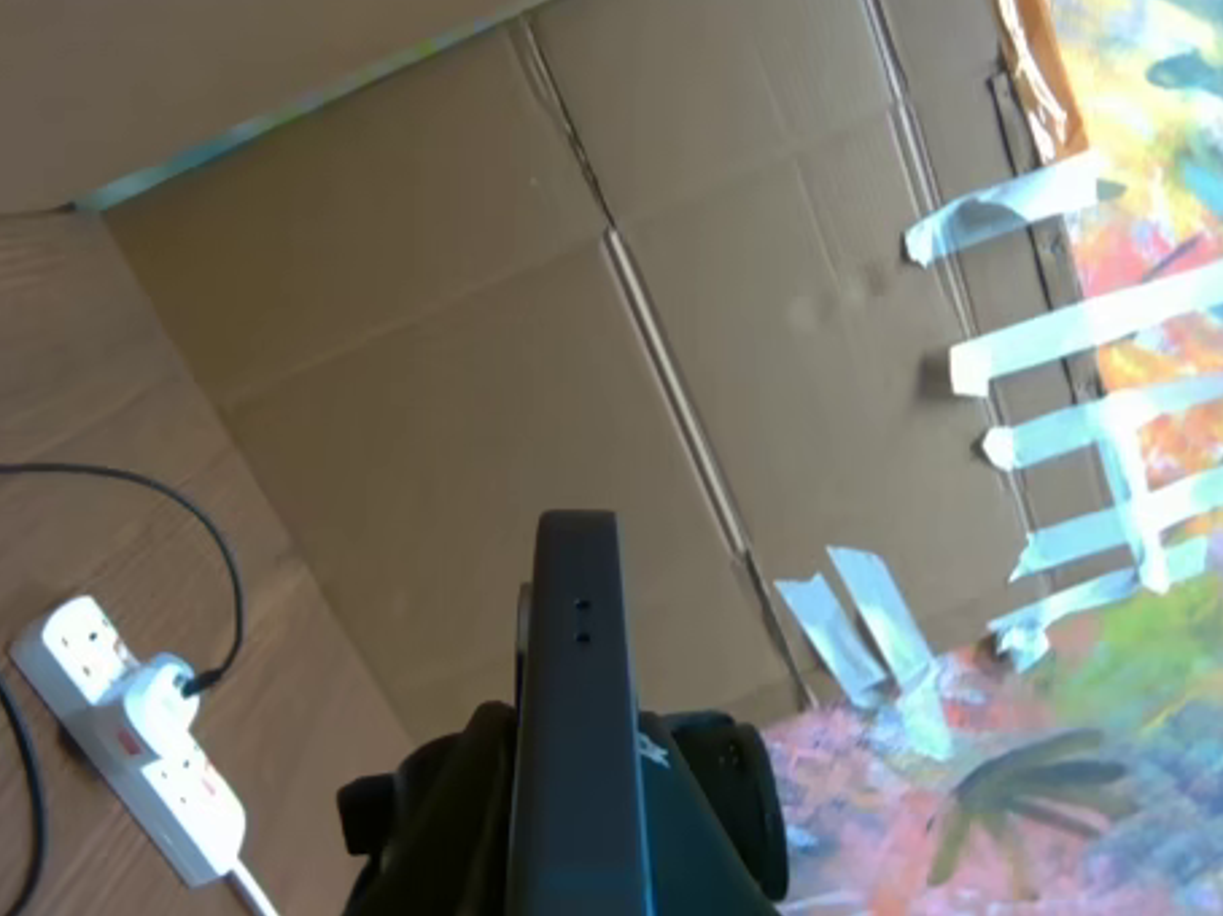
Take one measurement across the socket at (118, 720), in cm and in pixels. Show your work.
Real size ≈ 20.6 cm
Opposite edges: (45, 617), (227, 871)
Size in the image = √((227 − 45)² + (871 − 617)²) = 312 px
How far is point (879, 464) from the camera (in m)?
0.929
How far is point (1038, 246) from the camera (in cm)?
87.6
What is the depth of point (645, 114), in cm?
82.2
